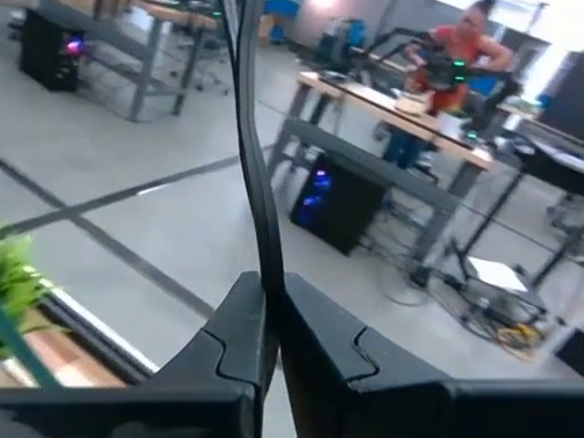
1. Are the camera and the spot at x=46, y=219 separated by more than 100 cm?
Yes
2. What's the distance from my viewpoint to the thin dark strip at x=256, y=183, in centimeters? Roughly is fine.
It's 10 cm away.
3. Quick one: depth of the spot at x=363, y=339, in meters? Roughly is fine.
It's about 0.07 m away.
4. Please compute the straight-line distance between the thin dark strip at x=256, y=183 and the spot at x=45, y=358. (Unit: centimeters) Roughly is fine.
About 40 cm, straight-line.
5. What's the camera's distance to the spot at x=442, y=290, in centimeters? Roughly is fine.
284 cm, roughly.
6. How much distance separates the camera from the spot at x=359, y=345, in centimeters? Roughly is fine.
Looks like 7 cm.
